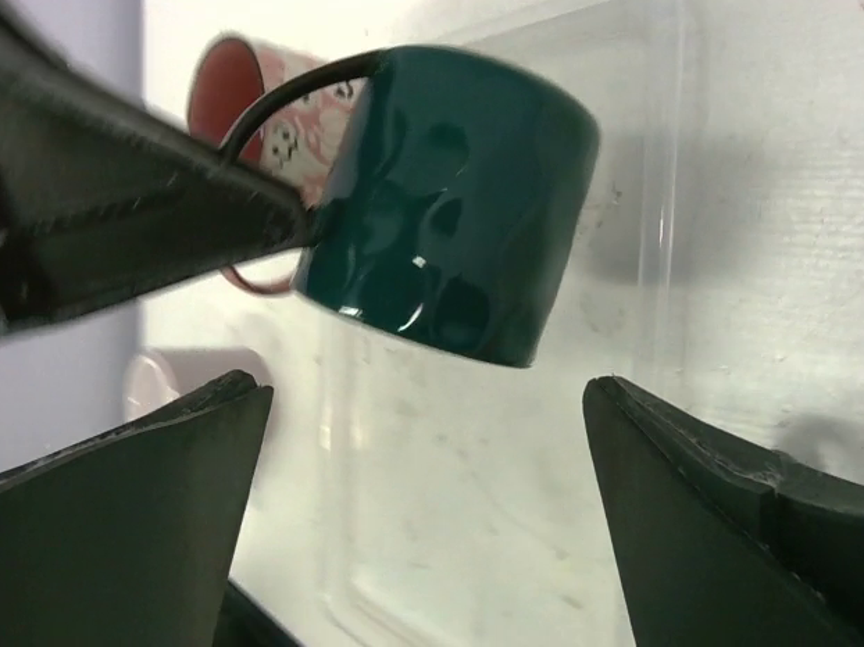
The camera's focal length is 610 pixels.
Where is the pink ghost-patterned mug at x=245, y=67 left-right relative to the gripper fingers, and how far? Roughly is fine. Say it as you would aloud.
=> Left by nine centimetres
How far are the pincers' tips from the teal mug at x=445, y=215? Roughly is fine. Say it as you would aloud.
=> Five centimetres
How much more must the gripper move forward for its fingers to be level with the pink ghost-patterned mug at x=245, y=67? Roughly is fine. Say it as you would aloud.
=> Twenty centimetres
